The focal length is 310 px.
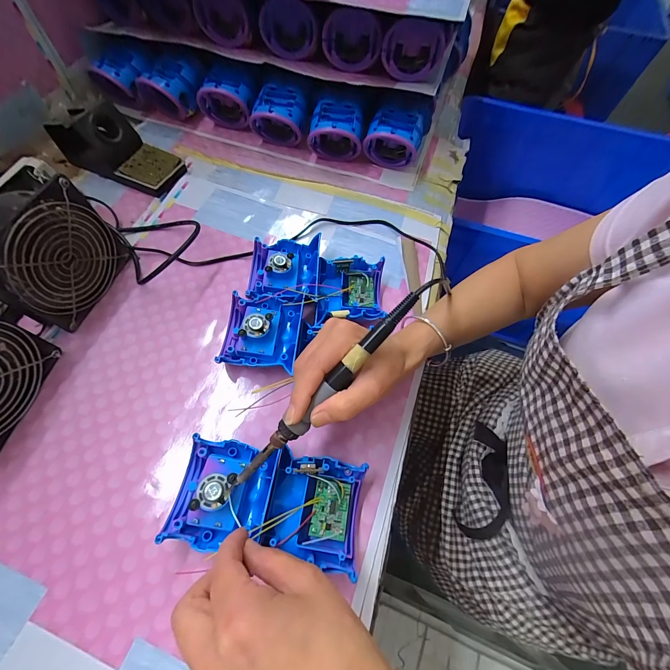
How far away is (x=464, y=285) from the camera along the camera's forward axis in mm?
349

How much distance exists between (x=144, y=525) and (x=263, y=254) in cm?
29.9

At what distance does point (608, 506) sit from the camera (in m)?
0.176

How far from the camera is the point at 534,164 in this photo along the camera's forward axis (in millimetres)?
899

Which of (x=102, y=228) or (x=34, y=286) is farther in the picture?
(x=102, y=228)

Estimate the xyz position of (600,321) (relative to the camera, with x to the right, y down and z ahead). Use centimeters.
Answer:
(19.1, -1.0, 22.1)

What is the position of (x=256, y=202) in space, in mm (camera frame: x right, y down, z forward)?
(-113, -192, 446)

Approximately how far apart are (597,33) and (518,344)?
1013mm

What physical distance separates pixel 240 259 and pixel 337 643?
14.73 inches

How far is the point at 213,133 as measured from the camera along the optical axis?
0.518 metres

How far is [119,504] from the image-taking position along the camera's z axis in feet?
0.910

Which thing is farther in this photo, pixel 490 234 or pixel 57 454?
pixel 490 234

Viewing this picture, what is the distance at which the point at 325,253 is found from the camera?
0.416m

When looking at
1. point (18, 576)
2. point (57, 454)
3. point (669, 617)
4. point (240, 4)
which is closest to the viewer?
point (669, 617)

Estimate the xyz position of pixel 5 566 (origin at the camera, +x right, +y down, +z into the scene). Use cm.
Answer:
(-27.2, 19.1, 25.4)

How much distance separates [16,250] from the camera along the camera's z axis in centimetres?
27.2

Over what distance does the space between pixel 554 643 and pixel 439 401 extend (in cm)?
29.1

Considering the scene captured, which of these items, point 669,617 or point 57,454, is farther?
point 57,454

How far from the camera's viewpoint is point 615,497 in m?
0.173

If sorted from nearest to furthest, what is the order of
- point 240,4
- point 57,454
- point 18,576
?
point 18,576 < point 57,454 < point 240,4

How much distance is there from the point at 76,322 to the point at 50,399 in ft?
0.282

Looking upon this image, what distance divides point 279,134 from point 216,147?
4.21 inches

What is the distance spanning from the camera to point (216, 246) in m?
0.411
